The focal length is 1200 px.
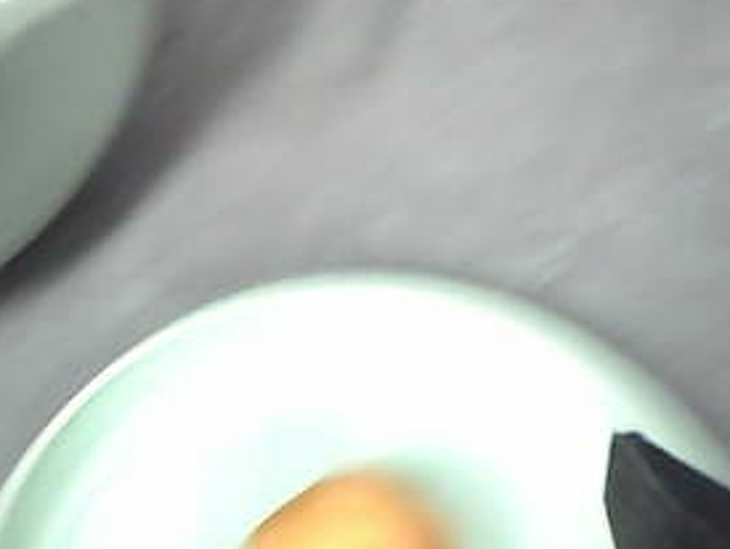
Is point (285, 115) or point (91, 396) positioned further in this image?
point (285, 115)

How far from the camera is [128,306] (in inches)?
14.38

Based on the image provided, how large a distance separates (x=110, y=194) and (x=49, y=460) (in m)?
0.10

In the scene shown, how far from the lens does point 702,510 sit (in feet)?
0.37

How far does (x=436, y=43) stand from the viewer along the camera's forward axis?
395 mm

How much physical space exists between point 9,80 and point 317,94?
0.12 m

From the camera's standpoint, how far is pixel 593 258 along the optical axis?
0.36 metres

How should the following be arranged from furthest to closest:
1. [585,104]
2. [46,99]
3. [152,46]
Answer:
[152,46] → [585,104] → [46,99]

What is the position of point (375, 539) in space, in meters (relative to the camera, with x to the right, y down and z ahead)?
(0.002, 0.059, 0.273)

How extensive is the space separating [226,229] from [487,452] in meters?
0.10

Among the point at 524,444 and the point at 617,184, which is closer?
the point at 524,444

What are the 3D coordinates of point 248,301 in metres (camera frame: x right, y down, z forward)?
(-0.032, 0.007, 0.333)

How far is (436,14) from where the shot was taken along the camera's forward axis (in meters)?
0.40

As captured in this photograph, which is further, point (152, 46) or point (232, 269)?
point (152, 46)

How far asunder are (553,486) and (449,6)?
163mm

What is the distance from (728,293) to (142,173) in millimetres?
179

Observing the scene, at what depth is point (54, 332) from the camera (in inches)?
14.30

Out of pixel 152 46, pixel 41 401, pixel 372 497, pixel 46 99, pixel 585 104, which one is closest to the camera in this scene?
pixel 372 497

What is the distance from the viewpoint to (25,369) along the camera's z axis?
1.178ft

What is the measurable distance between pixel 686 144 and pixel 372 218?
0.10 metres

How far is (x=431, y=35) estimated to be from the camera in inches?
15.58

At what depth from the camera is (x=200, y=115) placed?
1.285 ft

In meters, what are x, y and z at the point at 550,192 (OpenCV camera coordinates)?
(0.055, -0.025, 0.369)
